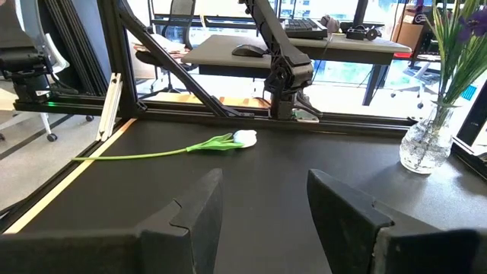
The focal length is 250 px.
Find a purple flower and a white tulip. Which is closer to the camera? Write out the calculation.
Purple flower: pixel (474, 25), depth: about 32.5 cm
White tulip: pixel (244, 136), depth: about 49.6 cm
Comparison: 32.5 < 49.6
Closer: purple flower
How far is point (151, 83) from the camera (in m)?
2.912
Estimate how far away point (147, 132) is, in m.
0.527
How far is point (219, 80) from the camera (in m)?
0.922
